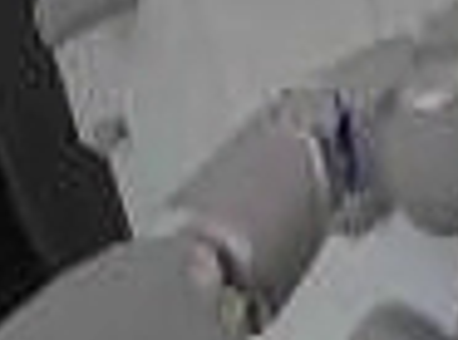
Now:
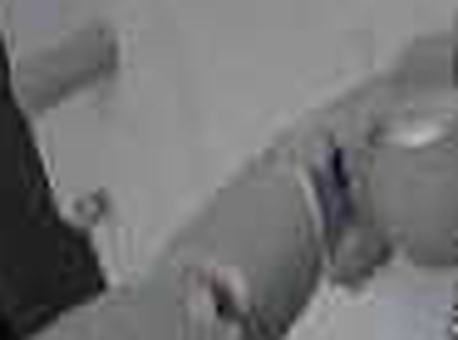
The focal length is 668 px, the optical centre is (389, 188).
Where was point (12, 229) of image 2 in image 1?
[33, 148]
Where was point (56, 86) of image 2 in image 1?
[80, 17]
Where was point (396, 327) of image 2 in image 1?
[397, 277]
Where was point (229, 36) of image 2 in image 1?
out of view
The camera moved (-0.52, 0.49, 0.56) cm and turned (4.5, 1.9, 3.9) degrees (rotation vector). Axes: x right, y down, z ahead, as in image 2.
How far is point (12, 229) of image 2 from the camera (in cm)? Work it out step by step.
In image 1: (33, 148)
Lens distortion: too large to triangulate
Depth ≈ 47.9 cm
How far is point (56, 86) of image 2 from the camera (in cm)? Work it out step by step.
In image 1: (80, 17)
Lens distortion: too large to triangulate
Depth ≈ 20.4 cm
